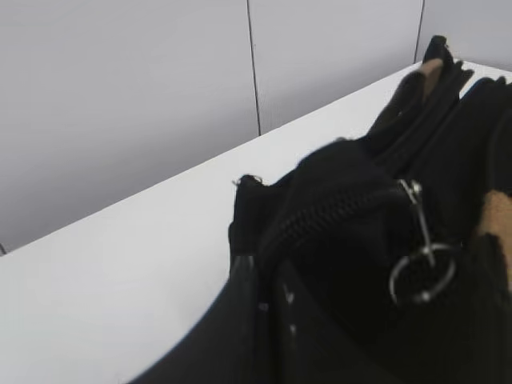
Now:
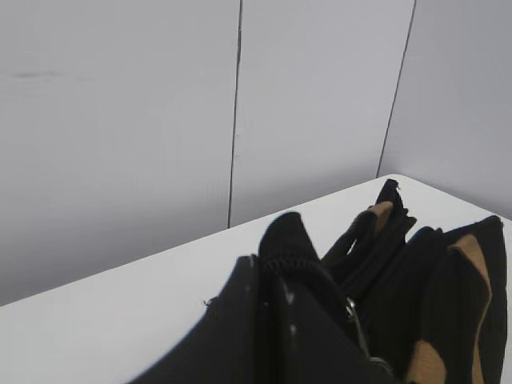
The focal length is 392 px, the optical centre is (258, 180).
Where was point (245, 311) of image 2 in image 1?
on the gripper
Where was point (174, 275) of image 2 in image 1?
[210, 187]
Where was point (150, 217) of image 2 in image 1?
[178, 135]
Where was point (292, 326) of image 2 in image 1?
on the gripper
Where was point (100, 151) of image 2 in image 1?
[111, 69]
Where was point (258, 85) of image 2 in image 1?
out of view
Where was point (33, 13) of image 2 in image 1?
out of view
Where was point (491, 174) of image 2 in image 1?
out of view
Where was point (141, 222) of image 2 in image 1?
[169, 141]
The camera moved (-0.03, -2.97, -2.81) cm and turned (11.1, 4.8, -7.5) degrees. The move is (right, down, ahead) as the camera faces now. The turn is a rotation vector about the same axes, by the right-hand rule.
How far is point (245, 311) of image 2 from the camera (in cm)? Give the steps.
Same point in image 1: it moves with the camera, so can't triangulate
Depth ≈ 8.5 cm
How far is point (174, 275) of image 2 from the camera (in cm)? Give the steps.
Same point in image 1: (210, 187)
Lens distortion: small
With the camera's turn undone = (210, 187) rotated by (-11.1, -4.8, 7.5) degrees = (169, 256)
Parallax in y = 256 − 275 = -19 px
Pixels from centre = 256 − 180 = 76 px
Depth = (focal length × move down − pixels from centre × move ahead) ÷ parallax = (392 × (-2.97) − 76 × (-2.81)) ÷ (-19) = (-1164.24 − (-213.56)) ÷ (-19) = -950.68 ÷ (-19) = 50.0 cm
